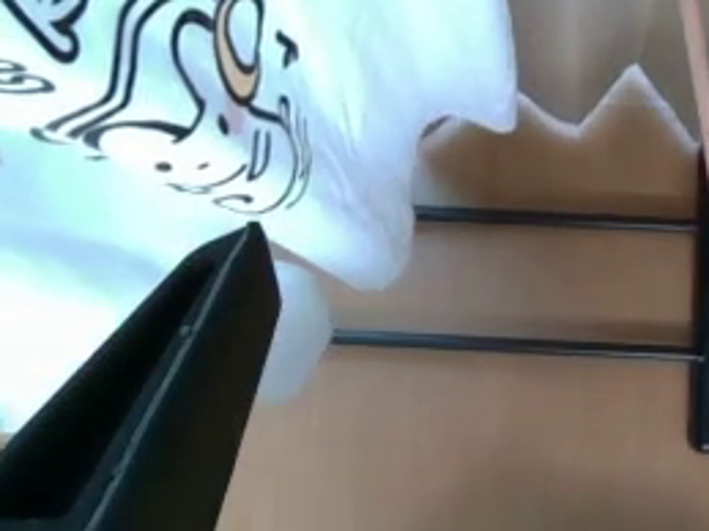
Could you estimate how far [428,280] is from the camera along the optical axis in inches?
45.94

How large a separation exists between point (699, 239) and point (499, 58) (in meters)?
0.525

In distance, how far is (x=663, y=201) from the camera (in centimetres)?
112.1

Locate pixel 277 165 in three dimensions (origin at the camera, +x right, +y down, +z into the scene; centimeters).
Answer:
(-3.8, -5.4, 50.2)

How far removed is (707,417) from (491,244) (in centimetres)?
35.2

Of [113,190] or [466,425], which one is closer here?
[113,190]

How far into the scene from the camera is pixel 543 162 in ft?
3.814

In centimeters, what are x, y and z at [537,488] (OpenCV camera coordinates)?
(23.0, 28.1, 110.1)

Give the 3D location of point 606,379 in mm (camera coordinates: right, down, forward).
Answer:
(319, 144, 1102)

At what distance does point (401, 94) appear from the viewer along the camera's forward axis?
705 mm

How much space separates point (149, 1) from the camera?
1.218ft

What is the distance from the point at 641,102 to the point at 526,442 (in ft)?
1.547

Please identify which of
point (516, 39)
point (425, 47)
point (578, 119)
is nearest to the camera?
point (425, 47)

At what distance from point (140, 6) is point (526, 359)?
2.775 ft

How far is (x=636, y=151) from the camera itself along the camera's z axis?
1.139m

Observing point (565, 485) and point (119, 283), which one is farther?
point (565, 485)

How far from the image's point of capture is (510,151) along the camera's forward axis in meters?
1.174

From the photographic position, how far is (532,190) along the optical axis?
1.159 metres

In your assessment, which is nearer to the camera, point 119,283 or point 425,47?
point 119,283

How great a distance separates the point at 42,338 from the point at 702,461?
862 mm

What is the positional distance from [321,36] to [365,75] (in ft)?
0.303

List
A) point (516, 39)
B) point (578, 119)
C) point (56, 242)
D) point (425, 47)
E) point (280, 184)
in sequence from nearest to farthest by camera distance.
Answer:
point (56, 242), point (280, 184), point (425, 47), point (516, 39), point (578, 119)

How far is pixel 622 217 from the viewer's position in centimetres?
112.0
